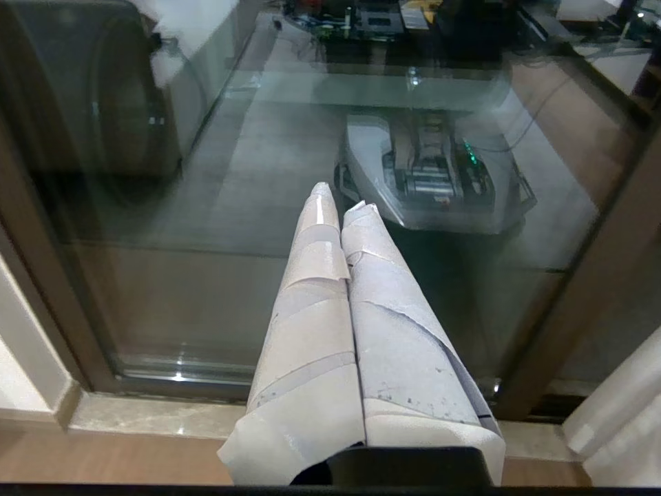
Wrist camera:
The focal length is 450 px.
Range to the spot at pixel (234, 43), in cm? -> 54.9 centimetres
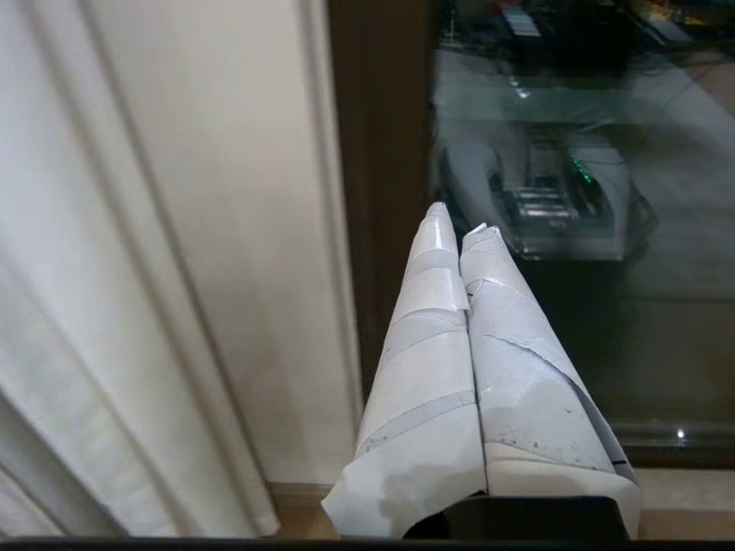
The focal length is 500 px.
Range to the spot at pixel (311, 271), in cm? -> 60.5 centimetres
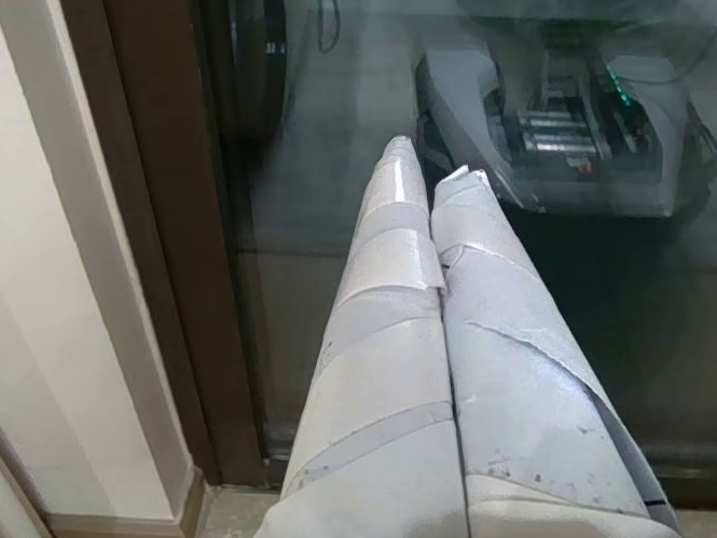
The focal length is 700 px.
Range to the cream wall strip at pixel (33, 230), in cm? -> 61.1 centimetres
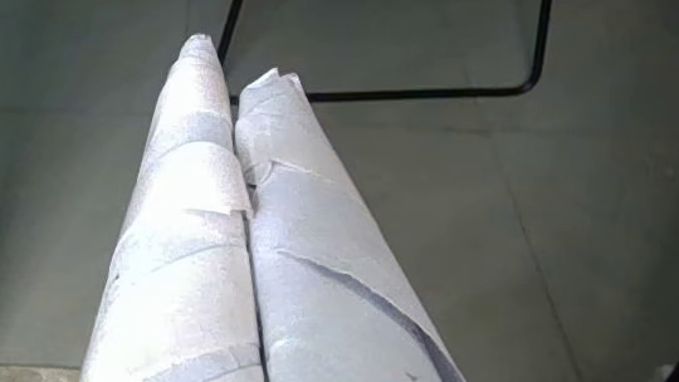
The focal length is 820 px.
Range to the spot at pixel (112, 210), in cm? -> 134.2 centimetres
